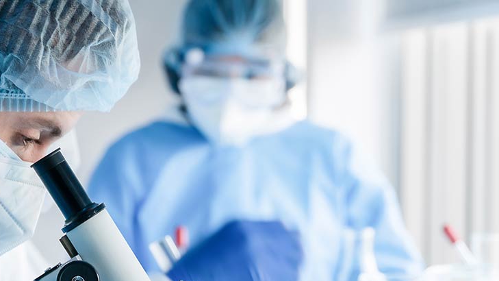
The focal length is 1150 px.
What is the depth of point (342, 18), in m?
2.595
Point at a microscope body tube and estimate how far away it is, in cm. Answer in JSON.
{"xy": [117, 271], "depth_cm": 100.1}
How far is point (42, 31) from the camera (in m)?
1.047
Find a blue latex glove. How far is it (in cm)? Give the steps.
Pixel: (241, 264)
Endpoints: (172, 279), (301, 249)
Apparent size = sqrt((301 - 172)^2 + (279 - 249)^2) = 132 px
True size ≈ 16.0 cm
Distance = focal length * true size / apparent size = 1150 * 16.0 / 132 = 139.4 cm
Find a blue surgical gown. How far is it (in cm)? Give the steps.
Pixel: (259, 190)
Endpoints: (98, 167), (405, 230)
Apparent size = sqrt((405 - 98)^2 + (230 - 167)^2) = 313 px
True size ≈ 57.3 cm
Distance = focal length * true size / apparent size = 1150 * 57.3 / 313 = 210.5 cm
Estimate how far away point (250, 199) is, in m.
2.112
